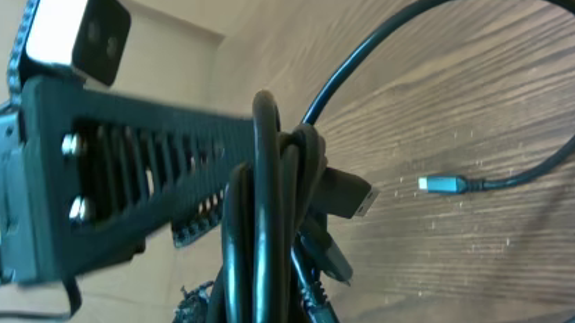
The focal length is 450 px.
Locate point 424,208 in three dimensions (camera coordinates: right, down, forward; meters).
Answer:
(0.087, 0.030, 0.296)

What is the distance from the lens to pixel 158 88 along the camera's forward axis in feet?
3.295

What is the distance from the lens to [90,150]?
140 millimetres

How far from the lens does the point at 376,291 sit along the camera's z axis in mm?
319

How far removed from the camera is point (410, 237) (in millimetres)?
302

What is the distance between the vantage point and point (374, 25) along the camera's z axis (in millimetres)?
410

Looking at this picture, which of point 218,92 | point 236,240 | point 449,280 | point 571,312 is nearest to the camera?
point 236,240

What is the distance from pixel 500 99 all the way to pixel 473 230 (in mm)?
76

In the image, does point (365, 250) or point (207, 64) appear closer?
point (365, 250)

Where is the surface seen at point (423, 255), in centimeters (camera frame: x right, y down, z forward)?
(8.4, 5.8, 28.7)

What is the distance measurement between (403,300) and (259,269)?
0.787ft

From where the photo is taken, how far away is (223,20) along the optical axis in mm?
953

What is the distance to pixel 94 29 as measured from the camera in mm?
202

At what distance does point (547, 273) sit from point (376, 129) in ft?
0.587

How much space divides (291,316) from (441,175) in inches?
9.14

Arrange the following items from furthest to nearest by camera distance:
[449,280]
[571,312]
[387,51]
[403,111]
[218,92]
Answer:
[218,92] > [387,51] > [403,111] > [449,280] > [571,312]

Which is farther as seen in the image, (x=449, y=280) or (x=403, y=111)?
(x=403, y=111)

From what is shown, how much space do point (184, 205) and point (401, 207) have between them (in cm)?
20.6

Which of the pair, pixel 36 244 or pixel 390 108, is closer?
pixel 36 244

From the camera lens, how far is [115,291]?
85.7 centimetres

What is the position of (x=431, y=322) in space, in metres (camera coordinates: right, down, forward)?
(0.083, 0.093, 0.268)

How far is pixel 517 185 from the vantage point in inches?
9.38

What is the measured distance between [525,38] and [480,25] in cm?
4.0
